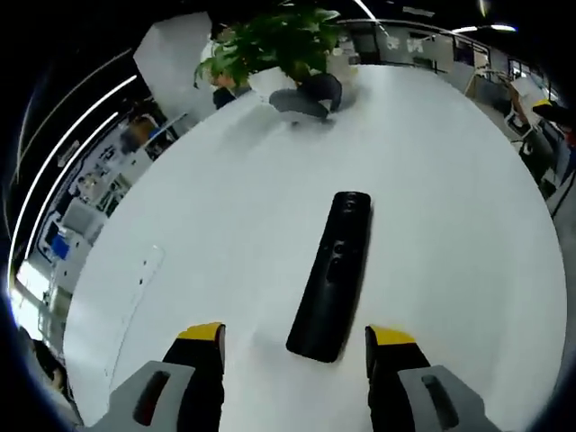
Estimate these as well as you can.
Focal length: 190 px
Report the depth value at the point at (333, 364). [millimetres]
115 millimetres
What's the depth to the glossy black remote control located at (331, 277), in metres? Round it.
0.14 metres
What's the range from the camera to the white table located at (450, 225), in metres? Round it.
0.15 metres
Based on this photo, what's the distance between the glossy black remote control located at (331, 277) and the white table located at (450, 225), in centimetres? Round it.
14 centimetres
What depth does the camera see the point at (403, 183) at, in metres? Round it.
0.19 metres
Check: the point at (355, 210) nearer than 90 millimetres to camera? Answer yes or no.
no
